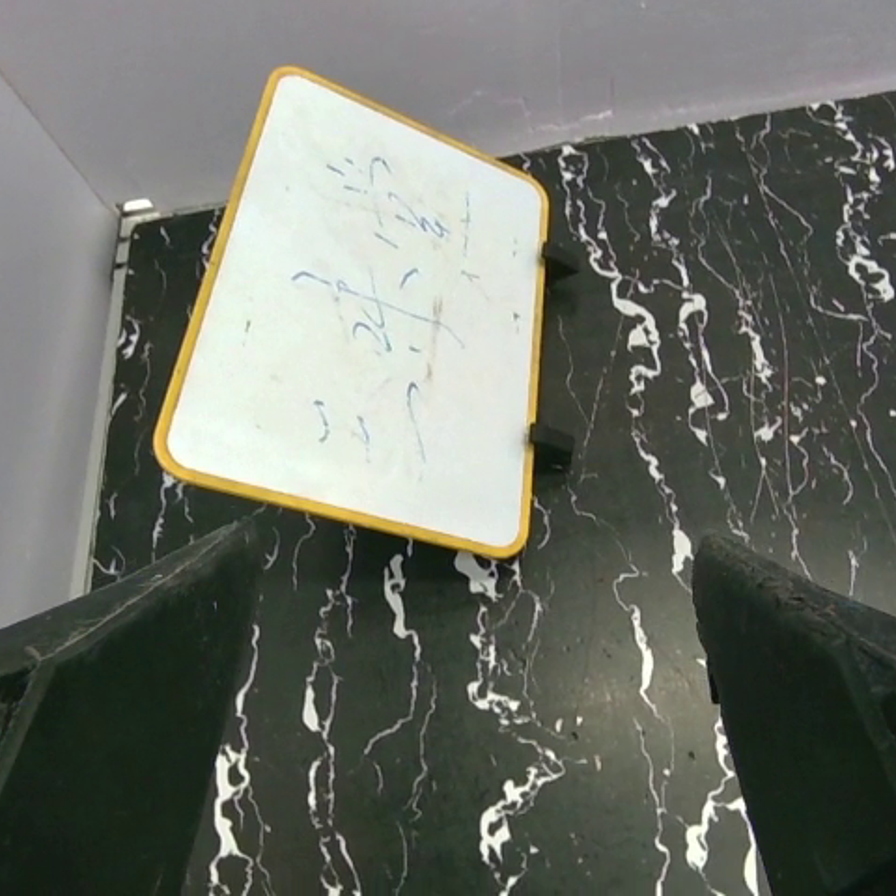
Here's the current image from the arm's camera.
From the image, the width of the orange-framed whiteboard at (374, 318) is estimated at 21 centimetres.
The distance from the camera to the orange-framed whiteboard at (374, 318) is 44 centimetres.
